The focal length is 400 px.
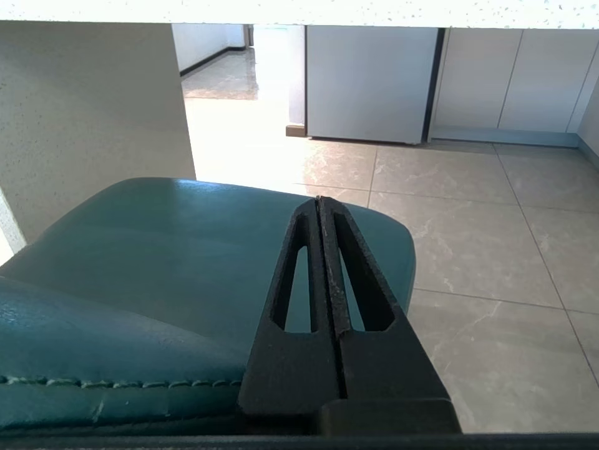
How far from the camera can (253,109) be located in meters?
2.546

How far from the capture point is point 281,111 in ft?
8.259

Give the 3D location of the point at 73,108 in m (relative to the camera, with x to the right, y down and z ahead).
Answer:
(-0.388, -0.200, 0.678)

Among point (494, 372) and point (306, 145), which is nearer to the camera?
point (494, 372)

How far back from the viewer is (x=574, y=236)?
4.789ft

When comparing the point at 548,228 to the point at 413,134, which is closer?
the point at 548,228

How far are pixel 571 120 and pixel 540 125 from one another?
0.131 m

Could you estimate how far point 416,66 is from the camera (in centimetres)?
188.0

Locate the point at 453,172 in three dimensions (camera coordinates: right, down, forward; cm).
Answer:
(70.3, -23.7, 186.0)

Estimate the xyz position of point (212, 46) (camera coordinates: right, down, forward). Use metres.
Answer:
(-0.762, -1.553, 3.493)

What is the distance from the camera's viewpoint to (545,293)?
4.007 feet

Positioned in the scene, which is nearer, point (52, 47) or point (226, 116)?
point (52, 47)

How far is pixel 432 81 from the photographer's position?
74.69 inches

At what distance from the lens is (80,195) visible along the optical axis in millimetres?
726

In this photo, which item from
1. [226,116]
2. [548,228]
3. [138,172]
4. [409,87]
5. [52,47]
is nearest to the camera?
[52,47]

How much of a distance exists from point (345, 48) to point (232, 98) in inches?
42.10

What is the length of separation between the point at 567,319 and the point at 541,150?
3.871 ft

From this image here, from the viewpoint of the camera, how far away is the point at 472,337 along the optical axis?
1081mm

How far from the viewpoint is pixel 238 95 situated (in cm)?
275.4

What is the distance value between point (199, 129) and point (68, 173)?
65.66 inches

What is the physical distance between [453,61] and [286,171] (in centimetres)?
94.4

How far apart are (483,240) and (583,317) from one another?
1.273 ft

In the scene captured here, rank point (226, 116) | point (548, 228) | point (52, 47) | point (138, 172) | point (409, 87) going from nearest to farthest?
point (52, 47), point (138, 172), point (548, 228), point (409, 87), point (226, 116)
